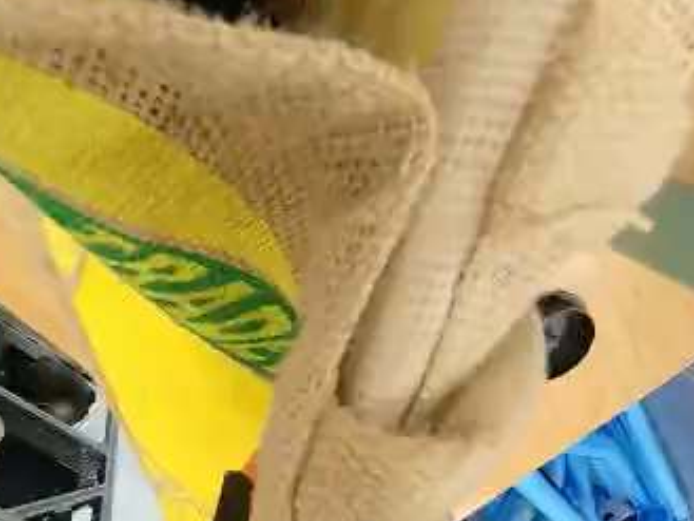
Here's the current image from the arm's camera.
Prompt: Tell me the distance from the viewpoint to the spot at pixel (642,507). (in cm) Answer in a sentence.
Response: Looking through the camera, the spot at pixel (642,507) is about 159.9 centimetres away.

Prompt: Tell me the distance from the viewpoint to the spot at pixel (203,452). (in cm) Answer in a sentence.
Response: Looking through the camera, the spot at pixel (203,452) is about 24.8 centimetres away.

Prompt: Tell me the distance from the viewpoint to the spot at pixel (95,418). (in cm) Answer in a sentence.
Response: Looking through the camera, the spot at pixel (95,418) is about 107.8 centimetres away.

Prompt: Tell me the distance from the viewpoint to the spot at pixel (49,408). (in cm) Answer in a sentence.
Response: Looking through the camera, the spot at pixel (49,408) is about 95.6 centimetres away.

Prompt: Tell me the distance from the viewpoint to the spot at pixel (121,340). (in cm) Answer in a sentence.
Response: Looking through the camera, the spot at pixel (121,340) is about 26.8 centimetres away.

